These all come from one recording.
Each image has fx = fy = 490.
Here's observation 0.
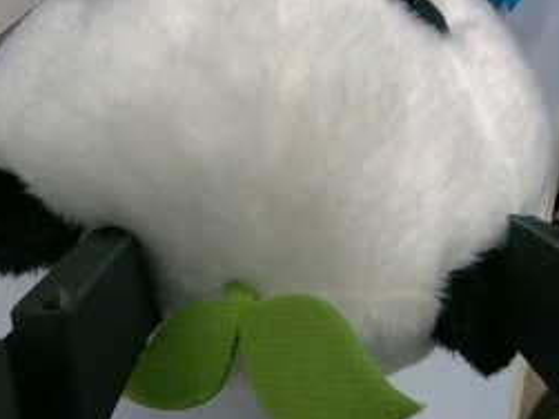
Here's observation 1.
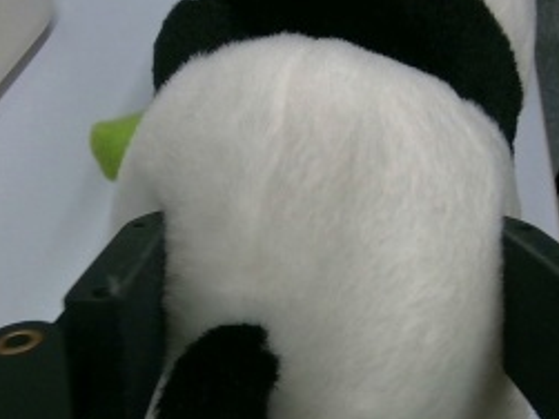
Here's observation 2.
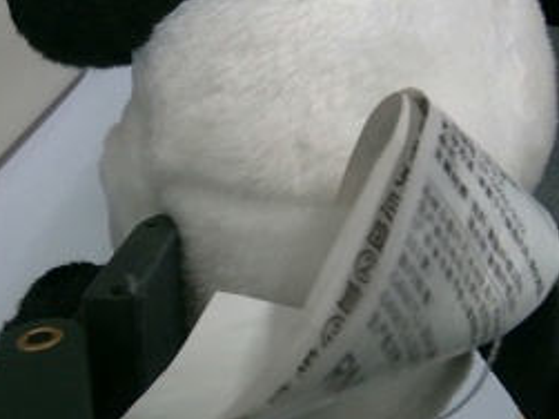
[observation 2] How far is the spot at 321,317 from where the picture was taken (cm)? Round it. 7 cm
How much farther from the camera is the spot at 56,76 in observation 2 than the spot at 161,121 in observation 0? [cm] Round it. 23 cm
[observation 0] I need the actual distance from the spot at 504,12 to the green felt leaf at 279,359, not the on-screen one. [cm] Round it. 32 cm
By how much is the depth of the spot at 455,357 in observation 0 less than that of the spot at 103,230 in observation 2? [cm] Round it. 5 cm
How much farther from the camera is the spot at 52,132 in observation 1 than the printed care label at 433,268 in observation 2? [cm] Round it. 19 cm
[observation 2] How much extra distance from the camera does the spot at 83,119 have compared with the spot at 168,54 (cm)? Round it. 22 cm
